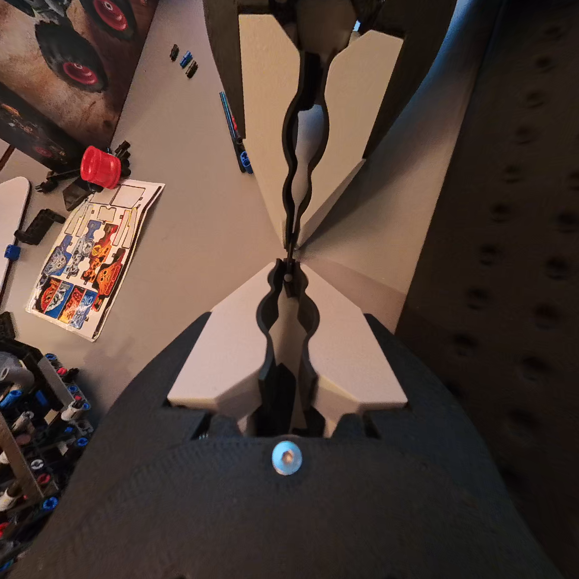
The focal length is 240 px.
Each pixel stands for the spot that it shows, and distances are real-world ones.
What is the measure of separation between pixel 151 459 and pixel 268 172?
121mm

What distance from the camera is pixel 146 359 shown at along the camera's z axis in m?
0.173

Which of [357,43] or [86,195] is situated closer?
[357,43]

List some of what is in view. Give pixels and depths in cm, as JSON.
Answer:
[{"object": "grey bench", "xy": [188, 219], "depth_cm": 19.7}]

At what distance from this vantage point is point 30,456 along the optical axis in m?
0.123

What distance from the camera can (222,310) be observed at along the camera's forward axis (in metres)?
0.095

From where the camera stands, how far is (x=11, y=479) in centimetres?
12.6

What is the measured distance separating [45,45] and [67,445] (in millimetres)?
310

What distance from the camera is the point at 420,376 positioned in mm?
70

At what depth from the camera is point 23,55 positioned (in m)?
0.190

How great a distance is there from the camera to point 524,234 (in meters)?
0.108

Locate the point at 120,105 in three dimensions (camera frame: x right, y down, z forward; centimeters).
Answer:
(-18.3, -20.0, 26.4)

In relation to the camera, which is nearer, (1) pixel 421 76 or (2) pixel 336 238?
(1) pixel 421 76

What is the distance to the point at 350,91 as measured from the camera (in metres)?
0.100

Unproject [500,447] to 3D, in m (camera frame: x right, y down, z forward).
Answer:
(0.079, 0.060, 0.091)

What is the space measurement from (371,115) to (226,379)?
118mm

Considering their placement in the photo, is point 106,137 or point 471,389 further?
point 106,137

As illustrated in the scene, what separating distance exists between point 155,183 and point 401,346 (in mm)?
239
